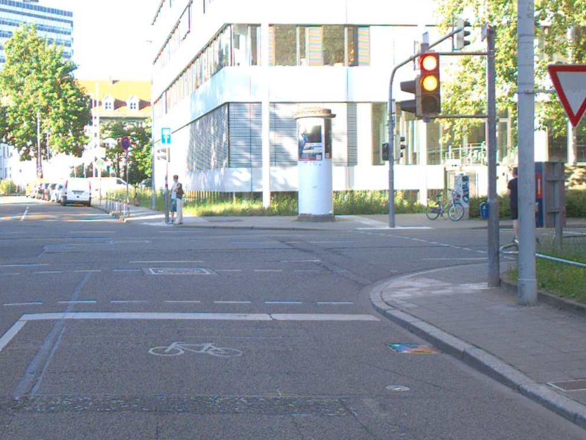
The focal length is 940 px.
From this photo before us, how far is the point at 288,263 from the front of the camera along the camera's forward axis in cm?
1815

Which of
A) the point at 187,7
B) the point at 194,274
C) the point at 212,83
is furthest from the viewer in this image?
the point at 187,7

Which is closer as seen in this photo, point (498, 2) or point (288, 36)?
point (498, 2)

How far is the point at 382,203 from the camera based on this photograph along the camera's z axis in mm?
41942

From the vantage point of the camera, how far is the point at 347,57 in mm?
48331

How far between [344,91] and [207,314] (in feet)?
123

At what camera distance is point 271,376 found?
7821 mm

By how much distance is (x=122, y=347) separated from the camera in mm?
8951

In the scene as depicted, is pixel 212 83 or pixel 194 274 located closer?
pixel 194 274

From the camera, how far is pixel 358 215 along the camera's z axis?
39373 millimetres

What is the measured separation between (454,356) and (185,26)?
190 feet

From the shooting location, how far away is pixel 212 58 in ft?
172

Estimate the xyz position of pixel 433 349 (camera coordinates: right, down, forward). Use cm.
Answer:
(138, 122, 960)

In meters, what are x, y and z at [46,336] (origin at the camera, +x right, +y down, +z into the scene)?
(-2.53, 1.14, 9.54)

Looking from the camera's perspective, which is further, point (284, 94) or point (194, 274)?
point (284, 94)

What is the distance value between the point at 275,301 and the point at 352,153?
3603cm

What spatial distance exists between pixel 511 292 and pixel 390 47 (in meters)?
37.0

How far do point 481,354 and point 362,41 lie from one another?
40.7 meters

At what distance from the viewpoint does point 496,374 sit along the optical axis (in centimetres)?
846

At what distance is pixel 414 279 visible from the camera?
50.7ft

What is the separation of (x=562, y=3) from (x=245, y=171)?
54.9ft

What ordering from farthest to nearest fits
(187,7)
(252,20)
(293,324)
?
(187,7) → (252,20) → (293,324)

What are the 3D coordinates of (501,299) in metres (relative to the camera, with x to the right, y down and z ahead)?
(2.58, 0.94, 12.09)
